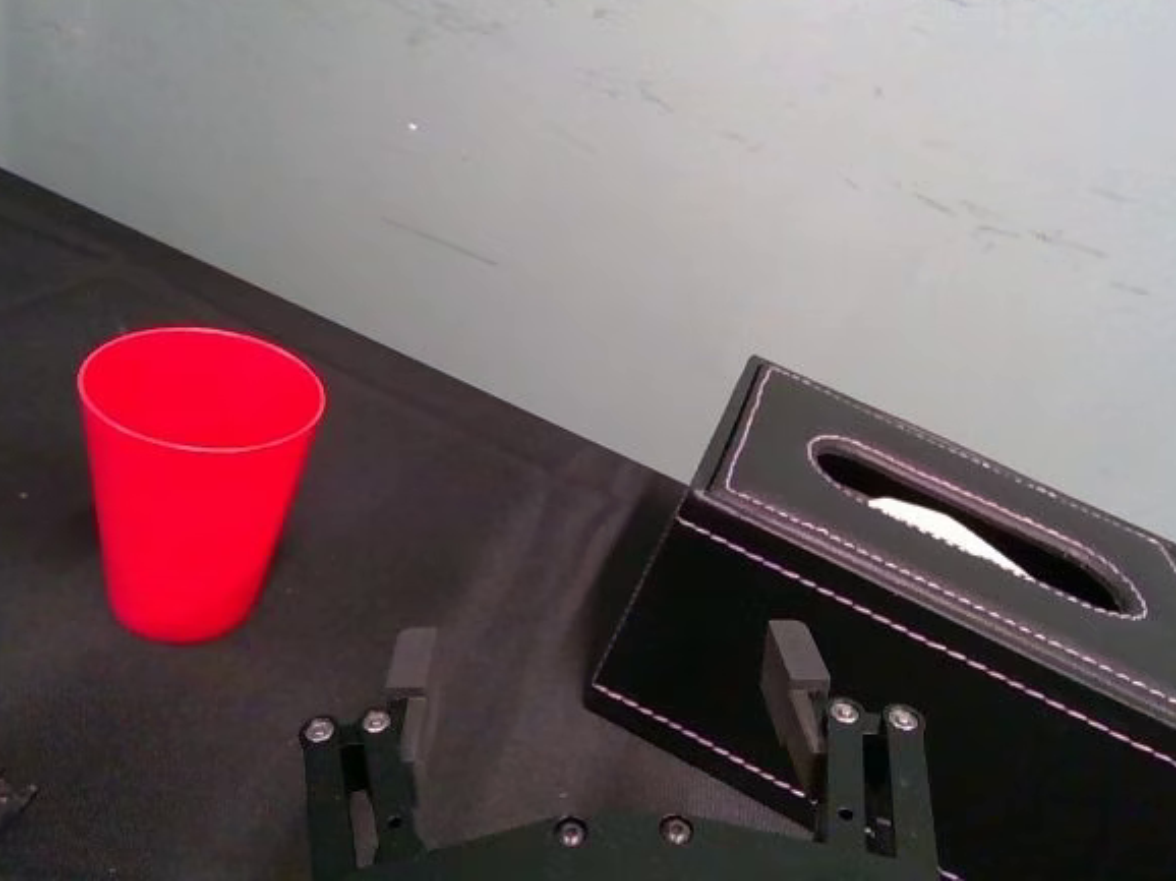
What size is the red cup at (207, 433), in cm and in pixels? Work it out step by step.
Real size ≈ 9.4 cm
Edge pixels: (194, 328), (232, 627)
Apparent size = √((232 − 194)² + (627 − 328)²) = 301 px
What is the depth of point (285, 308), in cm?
44.7
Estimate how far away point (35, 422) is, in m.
0.309
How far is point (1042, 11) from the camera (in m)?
0.533
